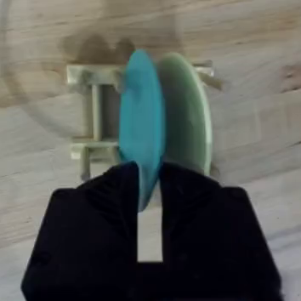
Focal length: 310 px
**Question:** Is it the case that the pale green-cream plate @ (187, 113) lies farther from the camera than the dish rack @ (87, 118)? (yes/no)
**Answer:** No

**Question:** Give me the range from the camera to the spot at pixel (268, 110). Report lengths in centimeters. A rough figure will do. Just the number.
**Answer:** 31

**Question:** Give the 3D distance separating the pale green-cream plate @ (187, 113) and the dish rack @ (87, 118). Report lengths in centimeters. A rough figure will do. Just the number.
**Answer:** 11

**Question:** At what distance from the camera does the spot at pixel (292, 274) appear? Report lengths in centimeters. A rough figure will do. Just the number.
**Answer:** 41

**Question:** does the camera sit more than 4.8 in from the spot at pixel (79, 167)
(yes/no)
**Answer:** Yes

